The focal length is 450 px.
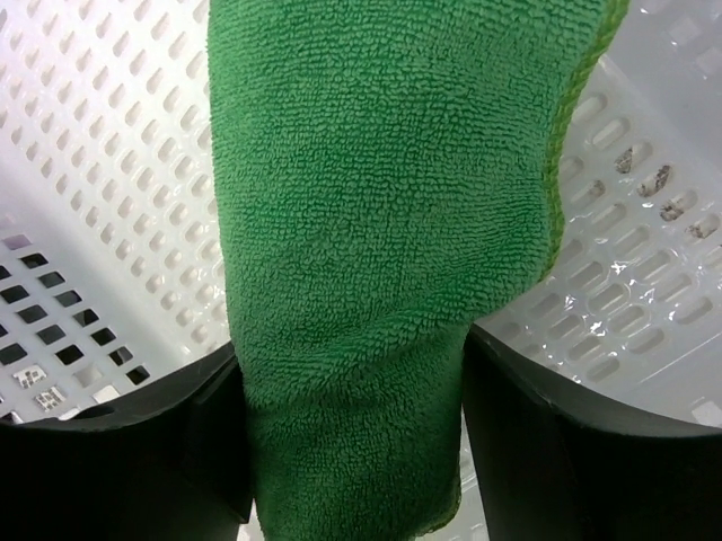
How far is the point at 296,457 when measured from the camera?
0.325ft

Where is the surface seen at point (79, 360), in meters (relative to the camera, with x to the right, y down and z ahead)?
(-0.132, 0.038, 0.200)

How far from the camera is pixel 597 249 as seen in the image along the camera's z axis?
14.3cm

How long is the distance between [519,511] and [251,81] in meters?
0.10

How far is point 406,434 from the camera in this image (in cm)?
10.0

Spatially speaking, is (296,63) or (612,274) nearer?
(296,63)

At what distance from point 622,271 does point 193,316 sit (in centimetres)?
17.8

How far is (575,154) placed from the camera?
14.0 cm

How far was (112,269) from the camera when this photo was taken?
21.4 centimetres

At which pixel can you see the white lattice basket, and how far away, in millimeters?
(102,169), 202 millimeters

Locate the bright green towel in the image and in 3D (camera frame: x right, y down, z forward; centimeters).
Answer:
[384, 225], at (0.3, -1.0, 8.6)

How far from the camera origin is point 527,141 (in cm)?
9.1

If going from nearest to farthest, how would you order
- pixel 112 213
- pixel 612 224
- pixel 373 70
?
pixel 373 70, pixel 612 224, pixel 112 213

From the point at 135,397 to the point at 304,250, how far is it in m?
0.04

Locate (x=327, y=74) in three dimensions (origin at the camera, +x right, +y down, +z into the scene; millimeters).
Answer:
(-8, -37, 80)

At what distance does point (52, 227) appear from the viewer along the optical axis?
216 mm

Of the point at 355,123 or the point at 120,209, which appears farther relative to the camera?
the point at 120,209

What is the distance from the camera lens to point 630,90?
0.429 ft

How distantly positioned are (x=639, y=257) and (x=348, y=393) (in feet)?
0.35
